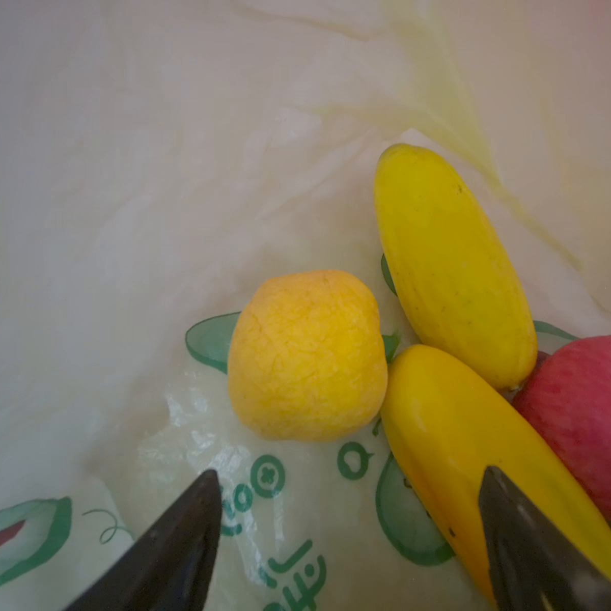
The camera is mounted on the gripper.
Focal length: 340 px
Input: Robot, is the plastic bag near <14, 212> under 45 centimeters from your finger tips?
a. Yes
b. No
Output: a. Yes
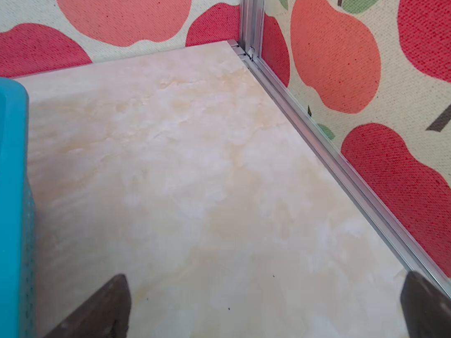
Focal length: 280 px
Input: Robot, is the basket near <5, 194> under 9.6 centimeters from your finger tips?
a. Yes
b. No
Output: b. No
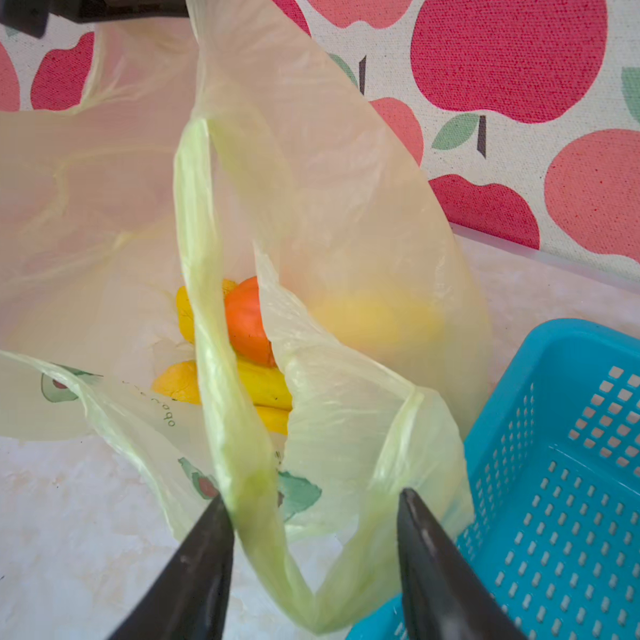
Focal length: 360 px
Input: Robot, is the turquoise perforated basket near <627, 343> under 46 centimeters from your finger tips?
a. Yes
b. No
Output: a. Yes
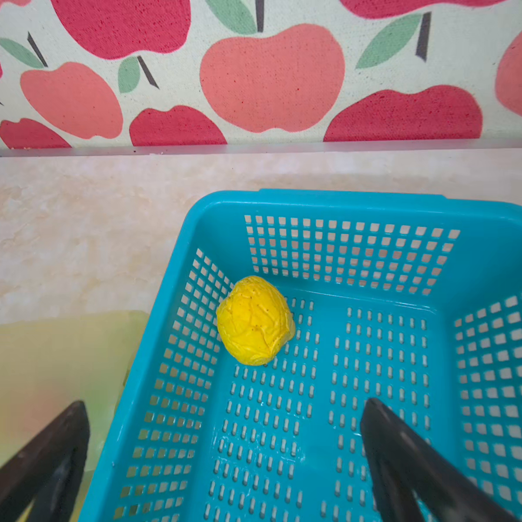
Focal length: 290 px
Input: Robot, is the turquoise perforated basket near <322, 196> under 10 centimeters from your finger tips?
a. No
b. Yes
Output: a. No
